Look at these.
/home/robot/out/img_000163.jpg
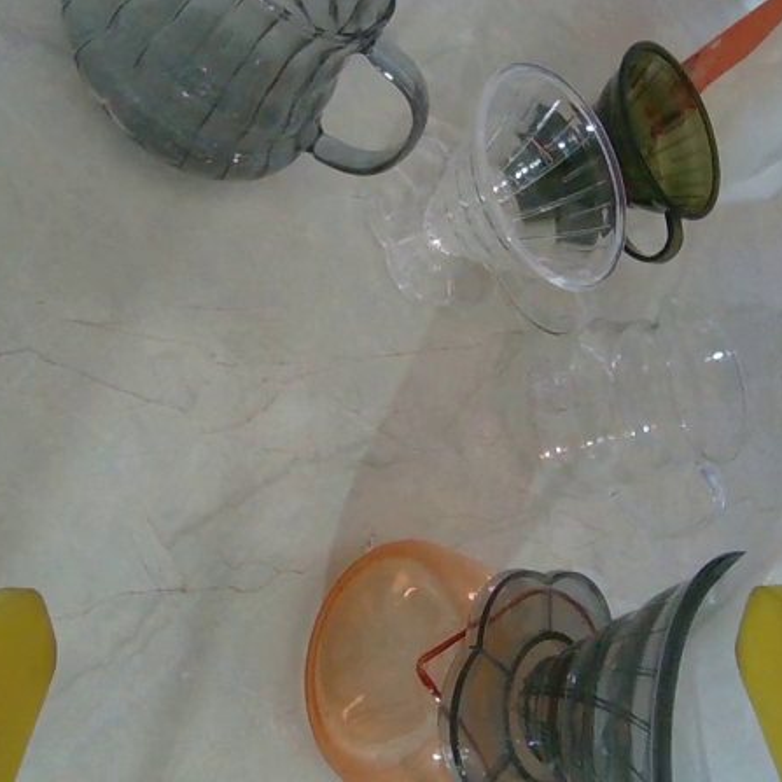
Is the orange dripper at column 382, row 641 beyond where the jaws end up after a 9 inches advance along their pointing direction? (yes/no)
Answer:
no
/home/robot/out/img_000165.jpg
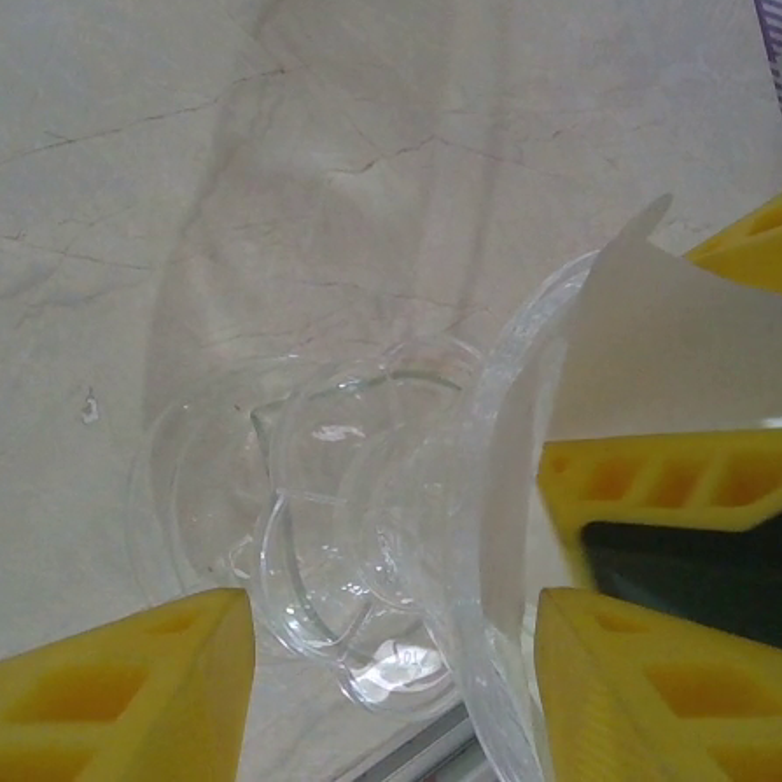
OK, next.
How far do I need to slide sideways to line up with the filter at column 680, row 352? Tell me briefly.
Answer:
For the filter at column 680, row 352: 2.3 inches right.
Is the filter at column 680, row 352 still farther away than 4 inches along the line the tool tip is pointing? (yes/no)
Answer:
no
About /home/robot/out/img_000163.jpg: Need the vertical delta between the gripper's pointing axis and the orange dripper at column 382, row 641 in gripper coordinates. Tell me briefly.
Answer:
You need 6.7 inches down.
